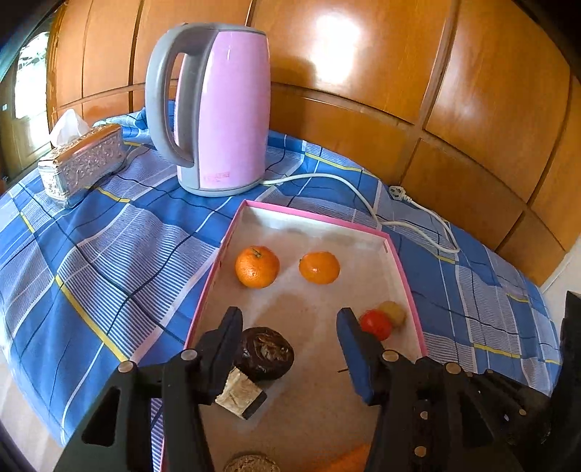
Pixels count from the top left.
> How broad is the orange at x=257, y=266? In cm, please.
approximately 3.8 centimetres
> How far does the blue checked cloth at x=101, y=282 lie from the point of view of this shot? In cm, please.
approximately 16.5 centimetres
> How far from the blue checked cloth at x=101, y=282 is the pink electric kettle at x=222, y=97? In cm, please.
approximately 24.2 centimetres
